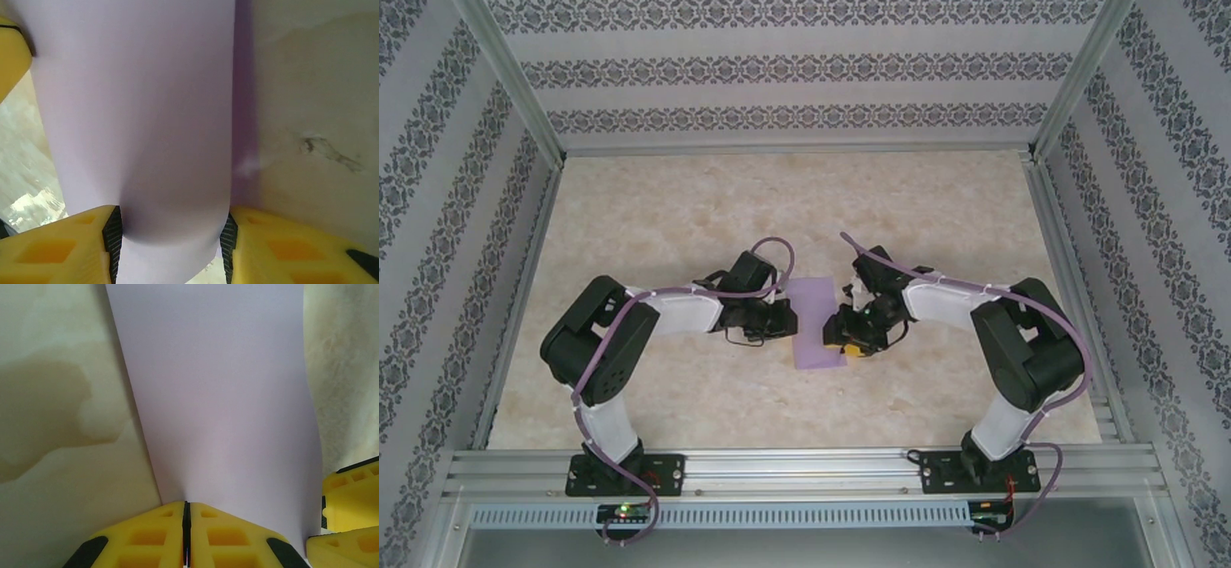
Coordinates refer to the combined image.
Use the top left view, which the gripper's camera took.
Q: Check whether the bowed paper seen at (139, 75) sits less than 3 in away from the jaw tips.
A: yes
